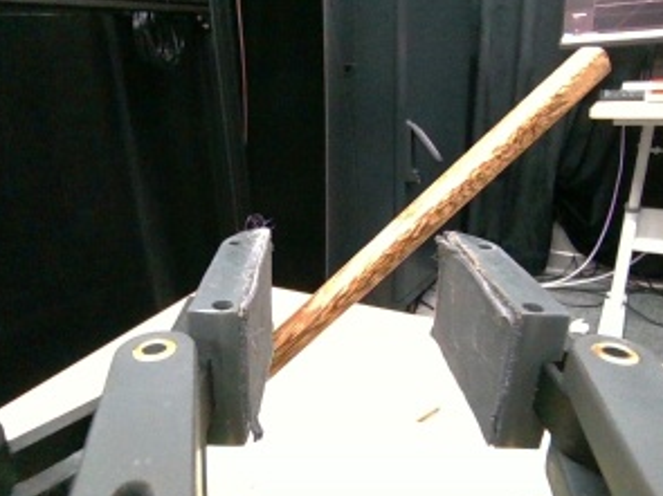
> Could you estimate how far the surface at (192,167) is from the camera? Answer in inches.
About 54.7 inches.
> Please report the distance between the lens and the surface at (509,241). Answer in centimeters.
About 206.5 centimeters.
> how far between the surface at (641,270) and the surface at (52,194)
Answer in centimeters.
About 202.3 centimeters.
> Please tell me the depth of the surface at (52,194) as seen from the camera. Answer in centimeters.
About 104.5 centimeters.
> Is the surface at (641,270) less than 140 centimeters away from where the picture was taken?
No.
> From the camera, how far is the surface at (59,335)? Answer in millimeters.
About 1104 millimeters.
